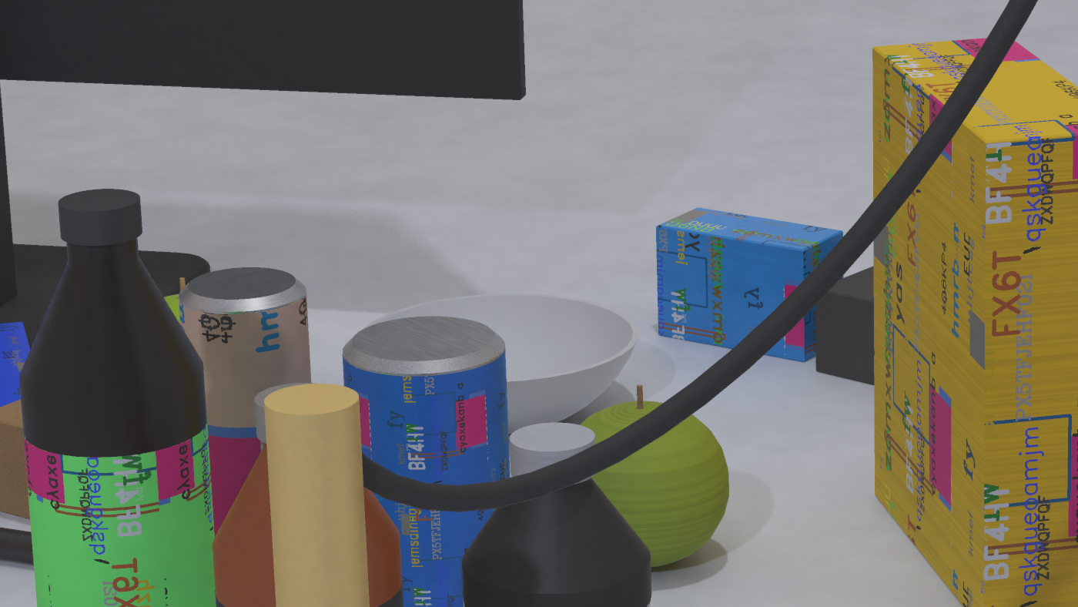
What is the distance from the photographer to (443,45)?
1813mm

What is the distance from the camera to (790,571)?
154.1 centimetres

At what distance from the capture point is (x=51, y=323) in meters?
1.33

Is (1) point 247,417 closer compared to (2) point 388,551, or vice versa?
(2) point 388,551

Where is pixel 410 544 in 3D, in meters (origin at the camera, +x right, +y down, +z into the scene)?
(-0.052, 0.097, 1.461)

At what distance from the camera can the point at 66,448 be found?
1324 mm

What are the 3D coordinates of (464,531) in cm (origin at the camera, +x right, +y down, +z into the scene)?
(-3.0, 9.2, 146.2)

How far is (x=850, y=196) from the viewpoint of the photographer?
6.835 ft

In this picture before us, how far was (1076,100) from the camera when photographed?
146.2cm

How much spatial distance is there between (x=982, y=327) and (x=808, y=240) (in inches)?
14.55

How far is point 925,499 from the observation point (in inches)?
60.59

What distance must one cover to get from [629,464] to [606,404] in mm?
240

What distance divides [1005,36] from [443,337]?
0.34 m

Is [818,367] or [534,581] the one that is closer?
[534,581]

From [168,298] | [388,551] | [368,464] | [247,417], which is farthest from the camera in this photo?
[168,298]

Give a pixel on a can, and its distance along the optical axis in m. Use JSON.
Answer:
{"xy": [432, 434], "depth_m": 1.446}

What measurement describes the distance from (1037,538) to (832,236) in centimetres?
37.2

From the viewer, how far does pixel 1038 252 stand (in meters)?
1.43
